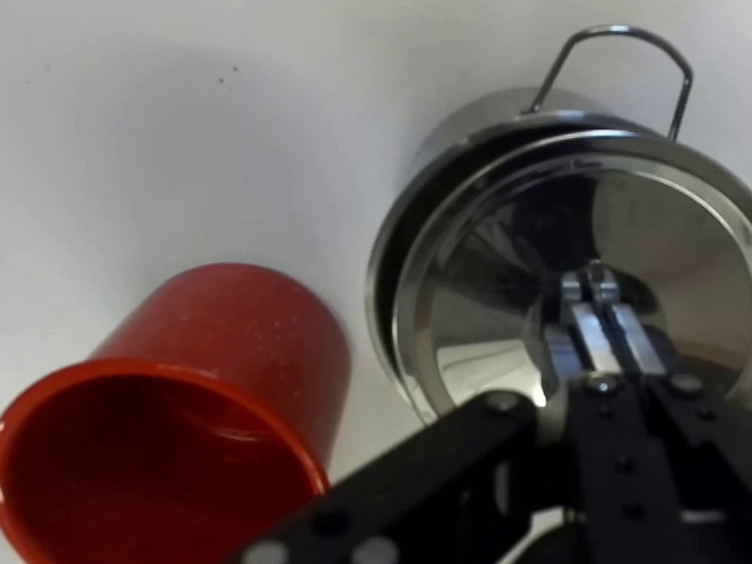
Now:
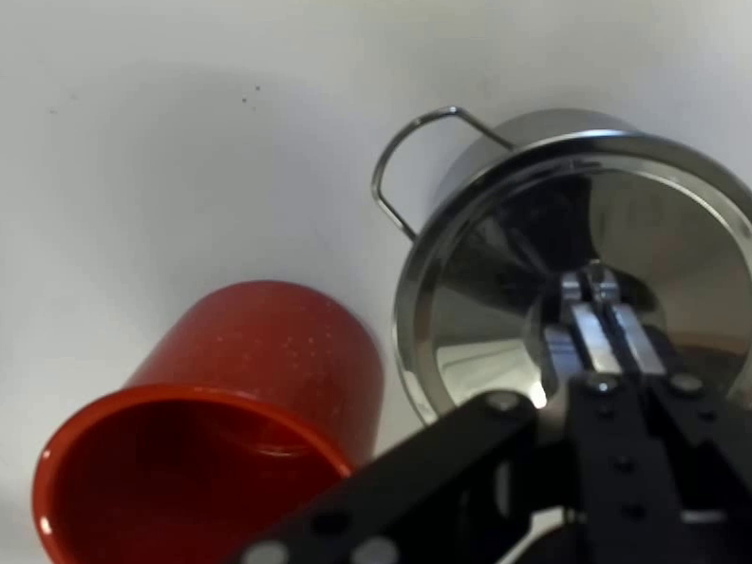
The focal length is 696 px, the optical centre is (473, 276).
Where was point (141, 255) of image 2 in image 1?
[110, 231]
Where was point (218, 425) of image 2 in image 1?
[182, 406]
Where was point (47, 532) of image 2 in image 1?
out of view
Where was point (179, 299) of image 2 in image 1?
[148, 277]
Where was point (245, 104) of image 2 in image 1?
[222, 84]
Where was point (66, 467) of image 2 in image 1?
[21, 439]
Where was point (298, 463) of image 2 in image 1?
[260, 448]
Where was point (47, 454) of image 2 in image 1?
[1, 426]
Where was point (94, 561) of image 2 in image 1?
[46, 536]
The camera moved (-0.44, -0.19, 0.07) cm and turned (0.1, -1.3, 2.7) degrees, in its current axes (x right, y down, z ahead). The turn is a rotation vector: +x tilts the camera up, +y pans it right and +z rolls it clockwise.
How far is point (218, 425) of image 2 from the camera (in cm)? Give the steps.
Same point in image 1: (182, 406)
Lens distortion: small
Corrected for the turn = (182, 406) rotated by (-0.1, 1.3, -2.7) degrees = (207, 419)
Disparity in x = 207 - 218 = -11 px
Pixels from centre = 207 - 473 = -266 px
Depth = (focal length · move right - pixels from centre · move ahead) / disparity = (696 · (-0.44) - (-266) · 0.07) / (-11) = (-306.24 - (-18.62)) / (-11) = -287.62 / (-11) = 26.1 cm
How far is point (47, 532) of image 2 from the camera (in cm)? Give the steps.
Same point in image 1: out of view, so can't triangulate
Depth ≈ 18.9 cm
